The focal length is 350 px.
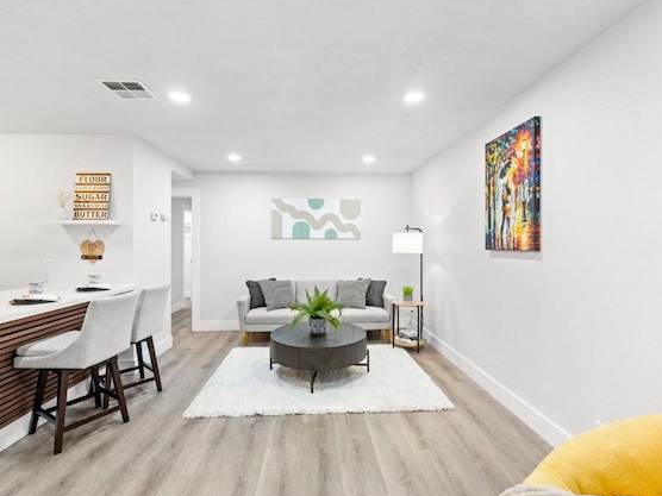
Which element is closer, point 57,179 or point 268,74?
point 268,74

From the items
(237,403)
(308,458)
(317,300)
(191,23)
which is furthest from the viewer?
(317,300)

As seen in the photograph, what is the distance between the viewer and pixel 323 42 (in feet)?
6.79

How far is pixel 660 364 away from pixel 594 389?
0.45 meters

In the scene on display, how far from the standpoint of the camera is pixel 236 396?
3.06m

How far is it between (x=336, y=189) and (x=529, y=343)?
3.75 m

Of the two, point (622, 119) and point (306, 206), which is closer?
point (622, 119)

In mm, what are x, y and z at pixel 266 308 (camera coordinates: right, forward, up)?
(-945, 5051, -878)

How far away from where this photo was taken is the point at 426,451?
7.59 feet

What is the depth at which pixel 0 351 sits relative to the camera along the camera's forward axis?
2.24 meters

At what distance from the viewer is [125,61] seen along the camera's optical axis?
7.44 feet

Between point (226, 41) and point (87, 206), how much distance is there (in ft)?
8.65

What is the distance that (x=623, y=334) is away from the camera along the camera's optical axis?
190 cm

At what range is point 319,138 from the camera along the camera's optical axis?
388cm

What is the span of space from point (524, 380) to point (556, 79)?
2174 mm

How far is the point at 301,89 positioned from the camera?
106 inches

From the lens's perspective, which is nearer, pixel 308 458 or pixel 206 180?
pixel 308 458

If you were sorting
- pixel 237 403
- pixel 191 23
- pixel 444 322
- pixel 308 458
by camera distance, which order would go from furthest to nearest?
pixel 444 322
pixel 237 403
pixel 308 458
pixel 191 23

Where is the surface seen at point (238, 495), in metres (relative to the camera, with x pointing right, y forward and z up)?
(-0.50, 1.89, -1.35)

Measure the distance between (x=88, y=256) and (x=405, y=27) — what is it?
146 inches

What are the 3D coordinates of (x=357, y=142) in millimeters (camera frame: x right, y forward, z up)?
(302, 4029, 1215)

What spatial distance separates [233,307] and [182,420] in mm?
2929

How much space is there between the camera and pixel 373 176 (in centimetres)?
576
